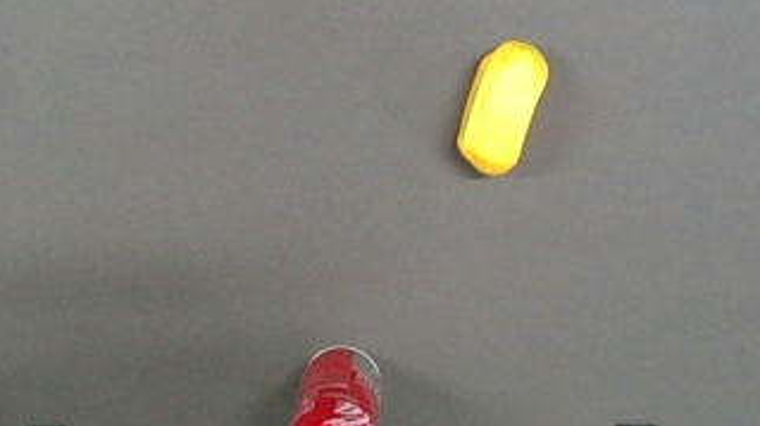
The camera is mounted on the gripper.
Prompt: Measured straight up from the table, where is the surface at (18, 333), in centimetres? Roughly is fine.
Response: It's 0 centimetres up.

